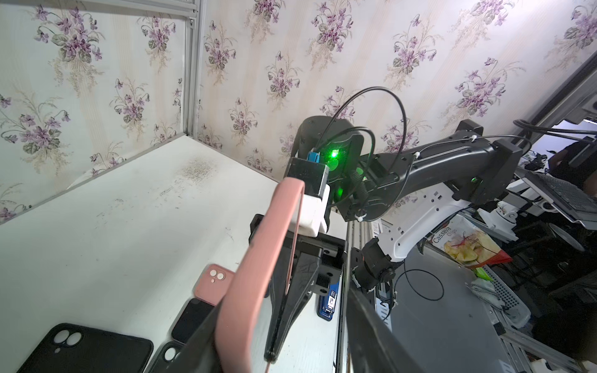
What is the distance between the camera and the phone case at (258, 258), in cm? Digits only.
6.6
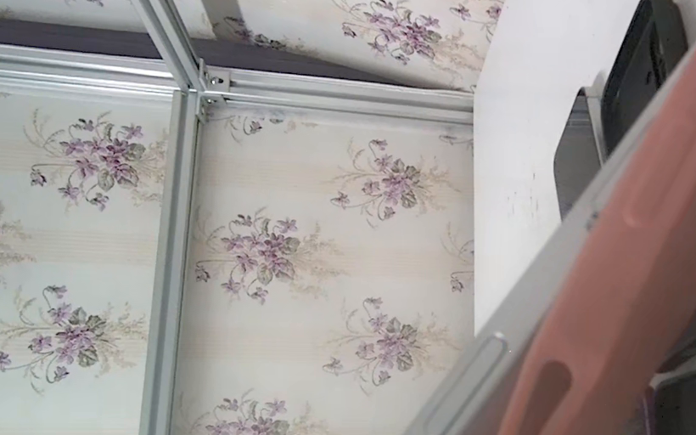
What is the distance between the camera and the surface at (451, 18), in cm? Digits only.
72.6
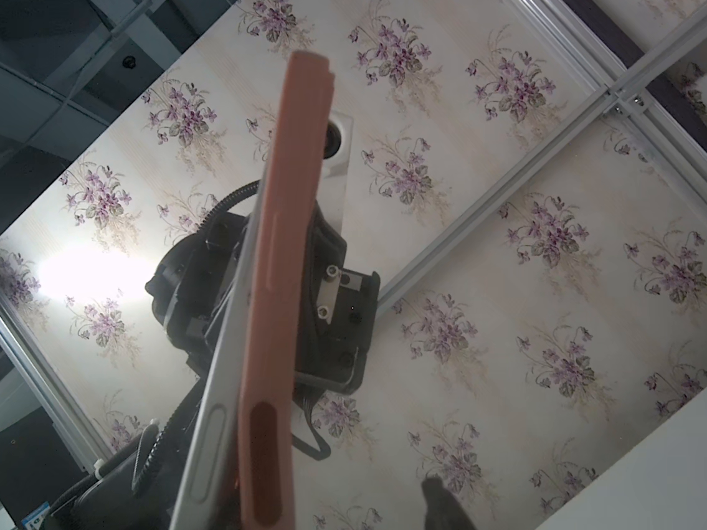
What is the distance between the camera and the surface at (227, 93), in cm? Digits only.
74.2
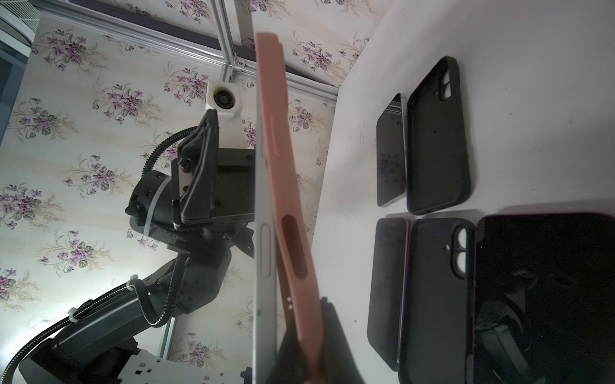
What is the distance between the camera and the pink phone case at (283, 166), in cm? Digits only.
8.4
